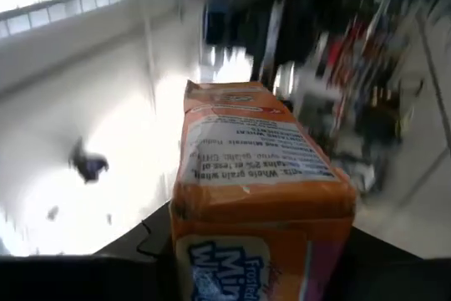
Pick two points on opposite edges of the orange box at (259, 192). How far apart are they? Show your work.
True span ≈ 4.0 cm
Edge pixels: (172, 190), (356, 195)
Apparent span = sqrt((356 - 172)^2 + (195 - 190)^2) = 184 px
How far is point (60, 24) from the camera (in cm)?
210.8
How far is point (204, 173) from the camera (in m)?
0.063
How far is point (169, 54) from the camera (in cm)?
291.8
